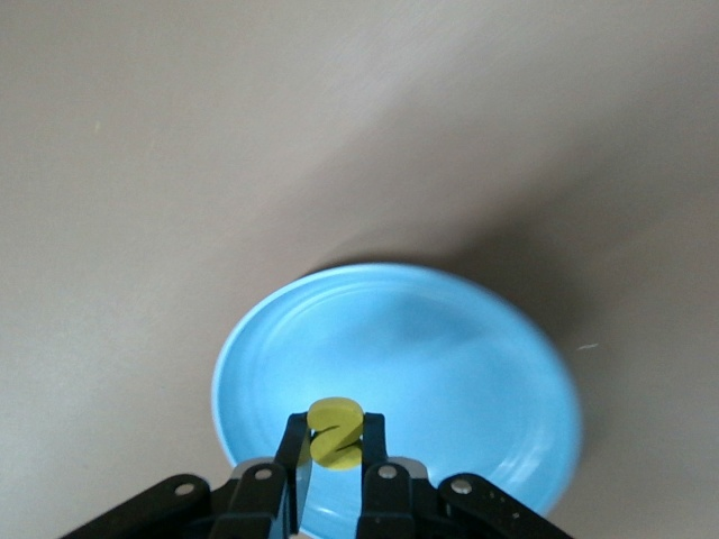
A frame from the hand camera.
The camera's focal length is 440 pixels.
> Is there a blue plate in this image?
yes
